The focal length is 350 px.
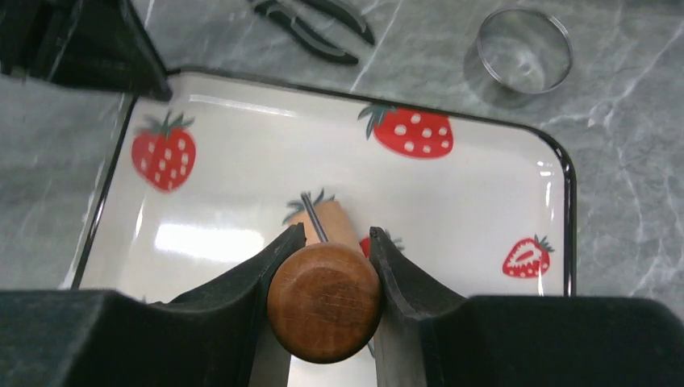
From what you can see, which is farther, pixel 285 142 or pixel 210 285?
pixel 285 142

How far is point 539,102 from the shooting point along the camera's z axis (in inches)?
12.34

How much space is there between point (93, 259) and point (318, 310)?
0.240 metres

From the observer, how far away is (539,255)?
279 millimetres

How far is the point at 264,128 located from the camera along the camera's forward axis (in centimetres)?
28.2

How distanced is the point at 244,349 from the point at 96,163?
0.268 meters

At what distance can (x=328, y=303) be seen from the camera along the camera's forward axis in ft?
0.288

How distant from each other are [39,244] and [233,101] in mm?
176

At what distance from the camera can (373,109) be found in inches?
11.53

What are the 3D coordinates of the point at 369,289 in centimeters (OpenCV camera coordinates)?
(0.6, 2.5, 9.1)

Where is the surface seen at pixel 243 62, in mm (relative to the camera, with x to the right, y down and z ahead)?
(-89, -110, 297)

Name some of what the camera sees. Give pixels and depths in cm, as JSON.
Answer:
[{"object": "brown roller", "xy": [326, 300], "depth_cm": 8.8}, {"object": "tray", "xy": [452, 193], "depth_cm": 28.4}]

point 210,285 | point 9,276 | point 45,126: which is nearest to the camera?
point 210,285

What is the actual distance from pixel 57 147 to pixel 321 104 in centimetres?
20.8

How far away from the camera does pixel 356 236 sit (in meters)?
0.270

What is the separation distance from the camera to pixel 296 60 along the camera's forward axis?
30.2cm

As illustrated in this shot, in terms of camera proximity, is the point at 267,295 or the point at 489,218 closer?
the point at 267,295

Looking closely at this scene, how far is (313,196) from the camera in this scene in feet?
0.900
